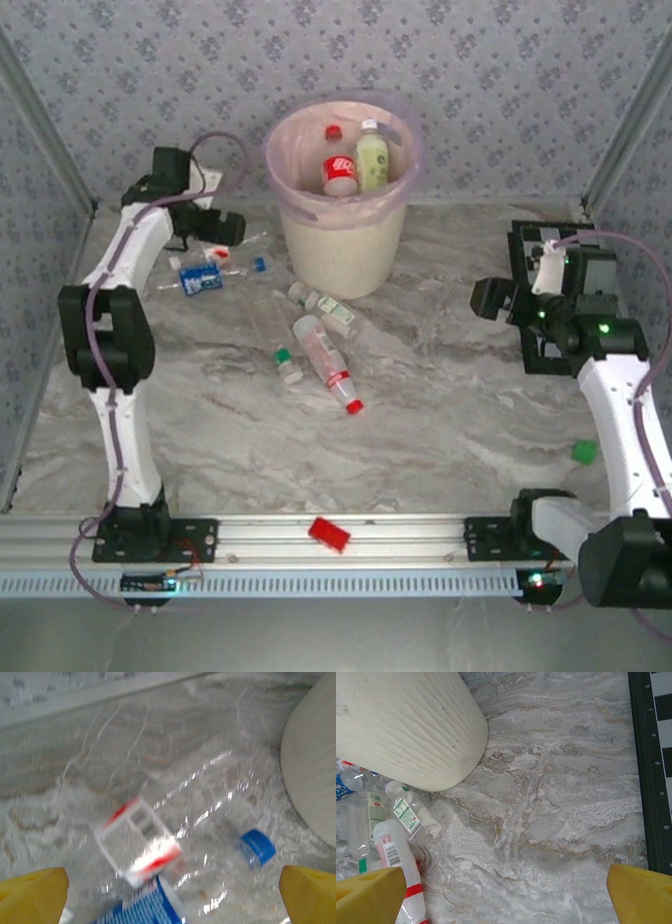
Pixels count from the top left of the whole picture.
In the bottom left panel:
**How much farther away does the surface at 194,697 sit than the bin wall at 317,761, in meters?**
0.080 m.

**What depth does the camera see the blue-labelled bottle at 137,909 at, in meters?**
0.163 m.

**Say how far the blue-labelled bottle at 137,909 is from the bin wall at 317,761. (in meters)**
0.184 m.

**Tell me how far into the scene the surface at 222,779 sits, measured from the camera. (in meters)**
0.231 m.

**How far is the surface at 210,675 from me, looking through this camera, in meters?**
0.252 m.

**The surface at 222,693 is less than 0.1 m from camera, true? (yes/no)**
No.

